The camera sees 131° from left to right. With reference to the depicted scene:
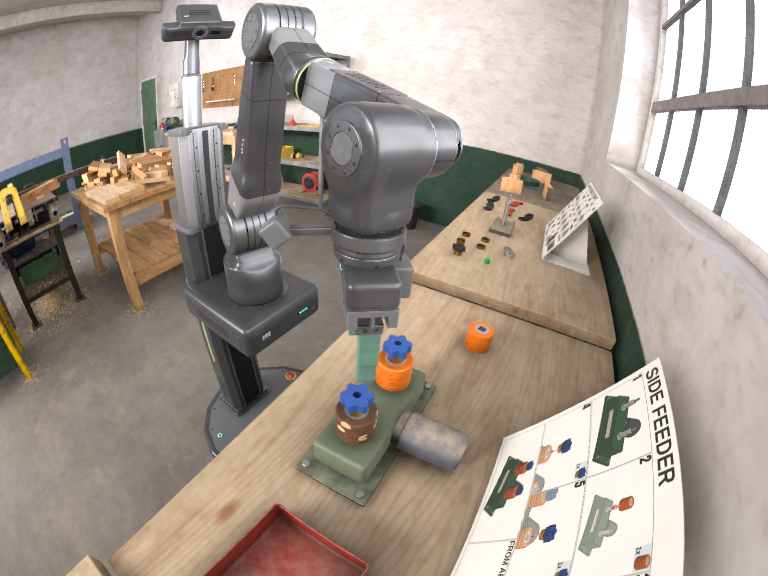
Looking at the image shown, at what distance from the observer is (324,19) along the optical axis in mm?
3035

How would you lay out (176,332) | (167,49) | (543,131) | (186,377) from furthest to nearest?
(167,49)
(543,131)
(176,332)
(186,377)

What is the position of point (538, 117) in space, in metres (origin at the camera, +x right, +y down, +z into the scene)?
(1.446, -1.596, 2.633)

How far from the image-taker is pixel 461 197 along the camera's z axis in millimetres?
3388

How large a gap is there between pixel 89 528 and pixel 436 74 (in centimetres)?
417.2

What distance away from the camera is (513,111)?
272.0cm

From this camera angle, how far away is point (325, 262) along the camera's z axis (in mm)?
2715

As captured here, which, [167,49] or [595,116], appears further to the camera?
[167,49]

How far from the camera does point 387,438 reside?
464 millimetres

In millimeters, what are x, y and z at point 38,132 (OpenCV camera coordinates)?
(-6847, -3081, 3552)

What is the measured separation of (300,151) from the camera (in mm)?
4071

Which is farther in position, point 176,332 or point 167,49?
point 167,49

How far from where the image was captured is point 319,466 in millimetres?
459

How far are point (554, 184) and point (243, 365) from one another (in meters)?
2.533

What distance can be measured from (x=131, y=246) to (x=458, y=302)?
8.575ft

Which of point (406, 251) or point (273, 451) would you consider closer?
point (273, 451)

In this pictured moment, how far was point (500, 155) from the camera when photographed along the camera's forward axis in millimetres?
2987

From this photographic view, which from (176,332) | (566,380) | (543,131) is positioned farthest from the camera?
(543,131)

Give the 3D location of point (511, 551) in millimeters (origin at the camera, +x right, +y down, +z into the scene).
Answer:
(151, 312, 291)

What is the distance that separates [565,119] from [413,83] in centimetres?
156.7

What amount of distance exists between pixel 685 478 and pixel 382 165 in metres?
0.537

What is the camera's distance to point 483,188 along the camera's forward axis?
10.592ft

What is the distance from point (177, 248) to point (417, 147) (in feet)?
8.208
